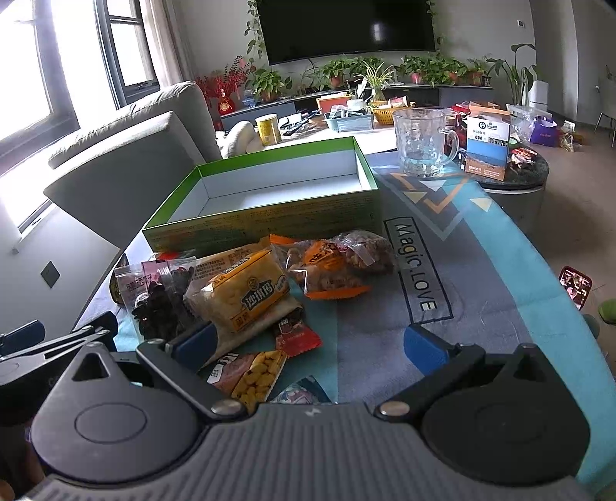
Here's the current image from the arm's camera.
Input: What's the camera depth reading for the small red packet @ (297, 337)? No need to be exact.
Output: roughly 216 millimeters
Input: Check whether the distance from the camera to the corn-snack packet @ (254, 376) exceeds 90 millimeters.
Output: yes
Input: Estimate the distance between the camera and the blue-white carton @ (487, 148). No need to be exact.
Output: roughly 717 millimeters
Input: How far is the orange nut bag @ (339, 262) from me, looking through this camera? No need to be exact.
Output: roughly 250 millimeters
Input: What is the true 3D distance from the small red packet @ (297, 337) to the orange nut bag @ (339, 262)? No need to be exact.
Output: roughly 76 millimeters
